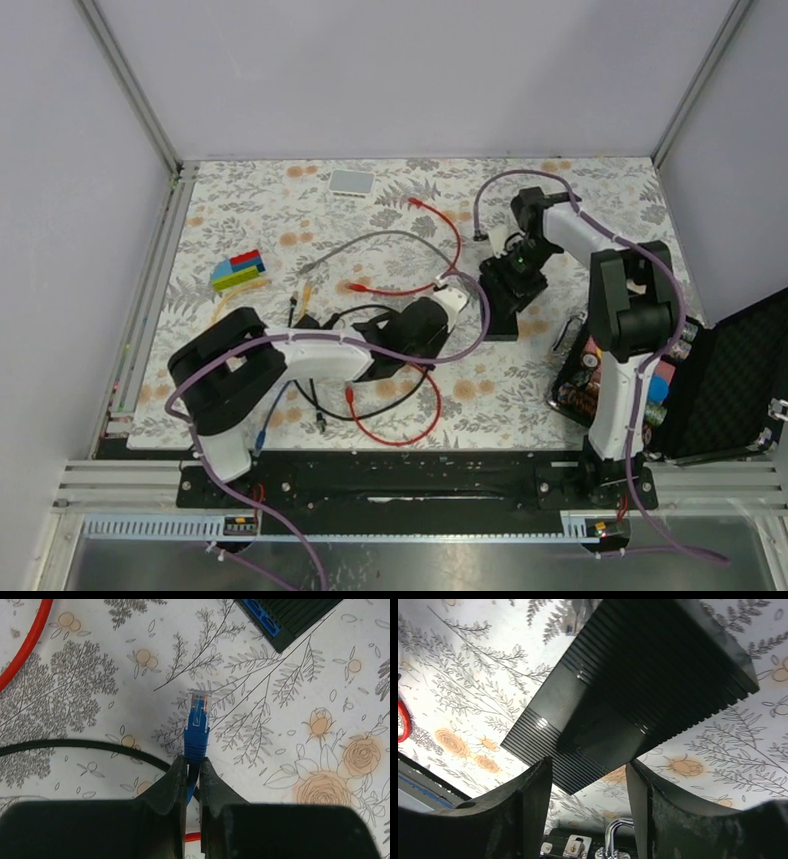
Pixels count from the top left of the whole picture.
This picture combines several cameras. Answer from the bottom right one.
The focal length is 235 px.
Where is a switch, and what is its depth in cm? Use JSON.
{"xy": [640, 680], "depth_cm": 9.9}
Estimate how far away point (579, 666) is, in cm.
10.4
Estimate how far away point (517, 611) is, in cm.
12.6
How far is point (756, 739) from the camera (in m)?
0.130
